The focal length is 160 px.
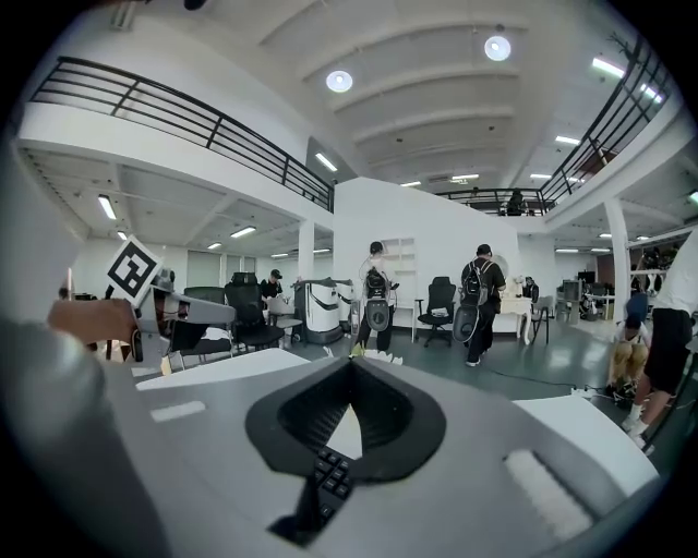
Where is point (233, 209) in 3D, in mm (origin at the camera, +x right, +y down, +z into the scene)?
(-2336, -1326, 2736)

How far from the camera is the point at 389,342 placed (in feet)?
7.73

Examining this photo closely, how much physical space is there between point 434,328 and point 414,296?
69.1 cm

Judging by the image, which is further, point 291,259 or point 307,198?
point 291,259

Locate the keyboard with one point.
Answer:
[328, 476]

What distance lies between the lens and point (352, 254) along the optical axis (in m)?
3.48

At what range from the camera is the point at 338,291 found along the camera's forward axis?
3.01 meters

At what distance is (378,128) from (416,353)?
230.07 inches

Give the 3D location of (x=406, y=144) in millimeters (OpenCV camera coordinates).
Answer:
(1782, -4300, 4363)

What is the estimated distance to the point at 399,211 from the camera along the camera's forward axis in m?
3.06

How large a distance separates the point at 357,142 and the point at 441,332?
591.6 cm

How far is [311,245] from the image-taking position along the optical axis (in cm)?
319.8

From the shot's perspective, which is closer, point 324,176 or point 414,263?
point 414,263

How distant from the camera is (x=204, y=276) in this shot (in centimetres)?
459.1

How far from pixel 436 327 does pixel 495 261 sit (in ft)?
5.12

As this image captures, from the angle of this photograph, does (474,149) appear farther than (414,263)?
Yes

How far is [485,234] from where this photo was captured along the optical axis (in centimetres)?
237.8

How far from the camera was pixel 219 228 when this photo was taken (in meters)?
3.42
